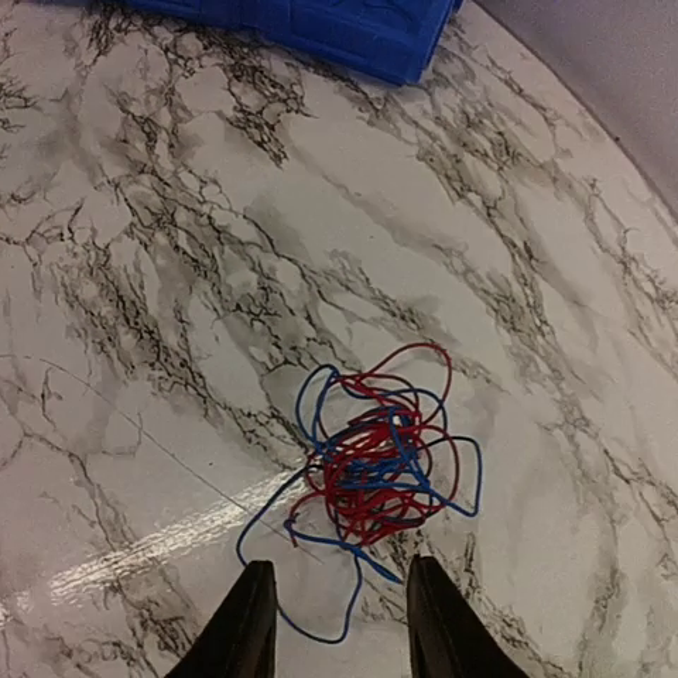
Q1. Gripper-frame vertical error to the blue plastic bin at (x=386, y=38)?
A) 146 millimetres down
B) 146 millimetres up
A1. B

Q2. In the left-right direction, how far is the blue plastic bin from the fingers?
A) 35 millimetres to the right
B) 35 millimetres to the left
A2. A

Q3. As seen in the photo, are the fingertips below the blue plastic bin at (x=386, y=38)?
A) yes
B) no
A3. A

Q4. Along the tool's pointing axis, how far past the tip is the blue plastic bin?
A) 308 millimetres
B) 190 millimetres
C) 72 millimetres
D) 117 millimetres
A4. A

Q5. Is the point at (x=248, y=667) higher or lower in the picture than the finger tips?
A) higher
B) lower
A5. B

